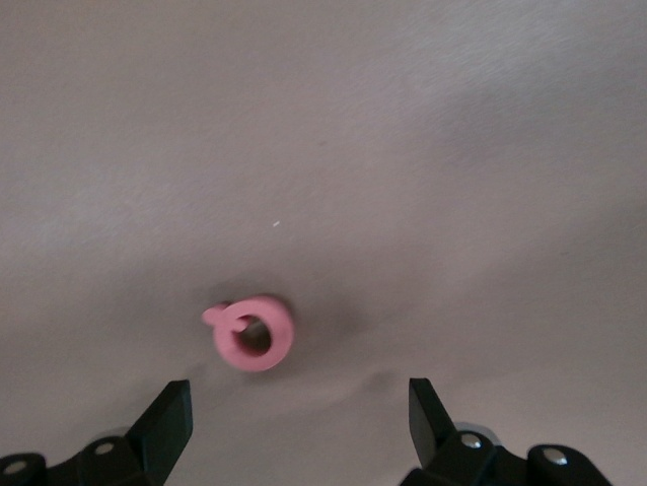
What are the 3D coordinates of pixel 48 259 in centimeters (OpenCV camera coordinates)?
(-12.7, 0.7, 17.9)

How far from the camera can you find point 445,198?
159 mm

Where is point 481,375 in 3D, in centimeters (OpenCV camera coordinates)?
(6.9, 5.8, 17.0)

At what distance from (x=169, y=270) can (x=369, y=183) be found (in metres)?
0.096

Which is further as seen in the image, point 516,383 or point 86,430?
point 86,430

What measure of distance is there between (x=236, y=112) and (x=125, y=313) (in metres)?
0.104

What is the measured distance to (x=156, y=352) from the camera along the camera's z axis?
18.2cm

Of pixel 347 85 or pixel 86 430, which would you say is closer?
pixel 347 85

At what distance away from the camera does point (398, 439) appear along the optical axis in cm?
17.8

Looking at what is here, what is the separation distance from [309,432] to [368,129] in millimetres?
138

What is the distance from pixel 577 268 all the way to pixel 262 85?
0.487 ft

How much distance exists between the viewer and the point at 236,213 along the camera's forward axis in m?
0.167

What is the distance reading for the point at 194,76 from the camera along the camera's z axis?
0.525 ft

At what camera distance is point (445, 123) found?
0.506ft

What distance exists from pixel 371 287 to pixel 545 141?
9.0cm

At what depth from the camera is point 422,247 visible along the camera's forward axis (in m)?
0.163

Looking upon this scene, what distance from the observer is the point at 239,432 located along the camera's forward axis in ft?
0.607

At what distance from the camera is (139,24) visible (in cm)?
15.9

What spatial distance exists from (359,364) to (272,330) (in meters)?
0.042

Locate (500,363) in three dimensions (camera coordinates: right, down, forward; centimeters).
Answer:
(7.6, 5.2, 16.8)

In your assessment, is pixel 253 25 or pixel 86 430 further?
pixel 86 430
